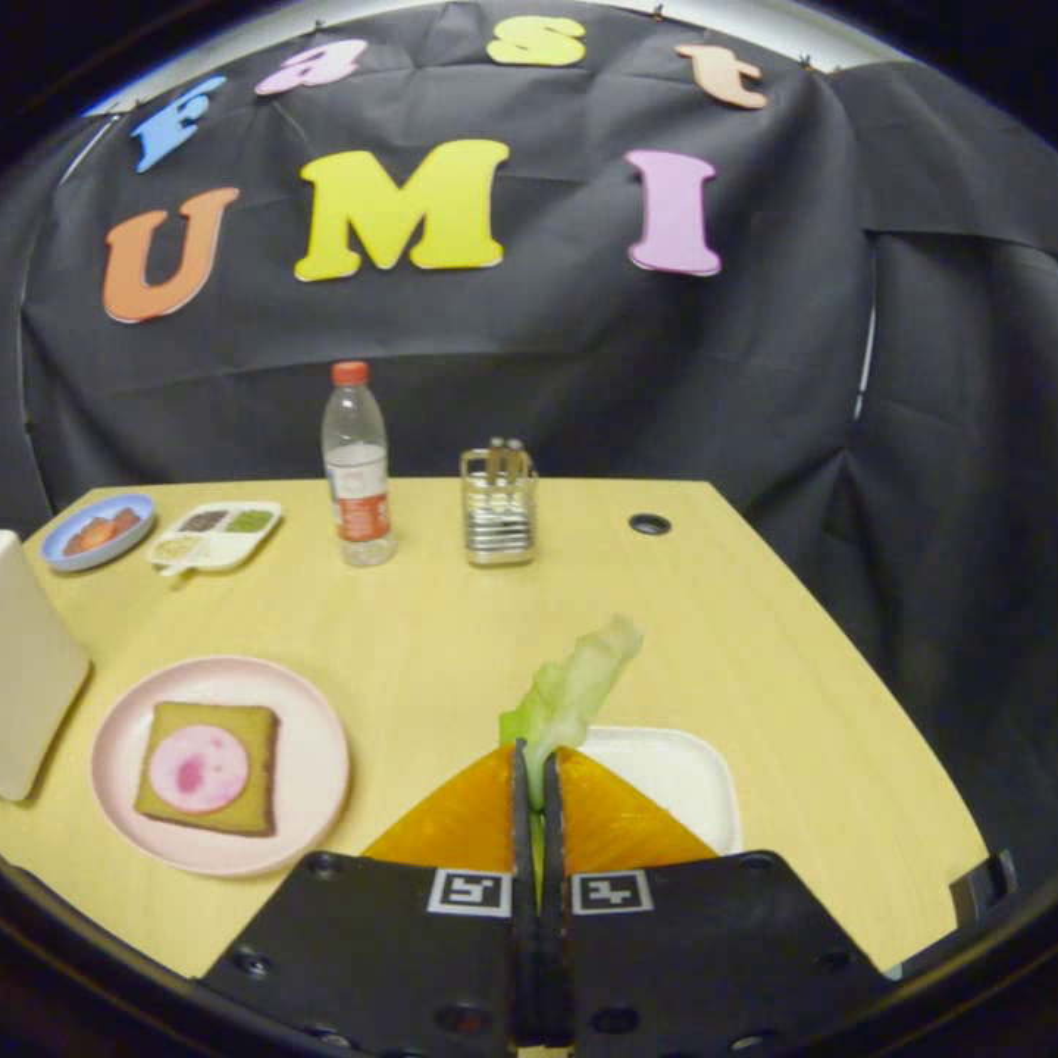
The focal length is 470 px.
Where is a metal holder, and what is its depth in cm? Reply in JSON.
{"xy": [498, 506], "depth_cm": 48.7}
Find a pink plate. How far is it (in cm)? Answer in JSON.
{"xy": [301, 714], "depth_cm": 27.2}
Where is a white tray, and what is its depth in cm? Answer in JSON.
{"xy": [689, 776], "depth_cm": 25.5}
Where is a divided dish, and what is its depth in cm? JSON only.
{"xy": [216, 535], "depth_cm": 48.5}
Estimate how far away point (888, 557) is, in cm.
71.7
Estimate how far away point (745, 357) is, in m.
0.764
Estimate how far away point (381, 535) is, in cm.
48.3
